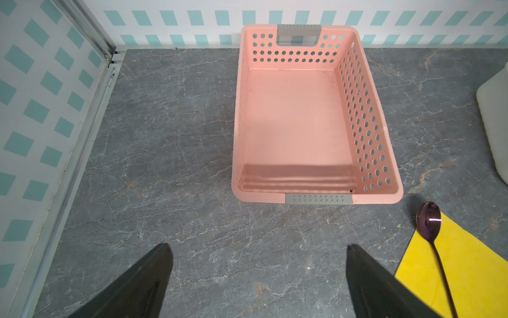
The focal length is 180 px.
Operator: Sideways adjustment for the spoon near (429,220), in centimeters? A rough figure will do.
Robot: 26 centimeters right, more or less.
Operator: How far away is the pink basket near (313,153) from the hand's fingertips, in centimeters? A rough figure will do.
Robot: It's 25 centimeters.
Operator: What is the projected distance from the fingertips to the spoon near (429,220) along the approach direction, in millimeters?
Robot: Approx. 130 millimeters.
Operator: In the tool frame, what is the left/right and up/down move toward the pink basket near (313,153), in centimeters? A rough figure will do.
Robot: Move the gripper 10 centimeters right and 6 centimeters down.
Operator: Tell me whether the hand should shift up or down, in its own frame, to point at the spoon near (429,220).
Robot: For pointing at the spoon near (429,220), the required vertical shift in the gripper frame is down.
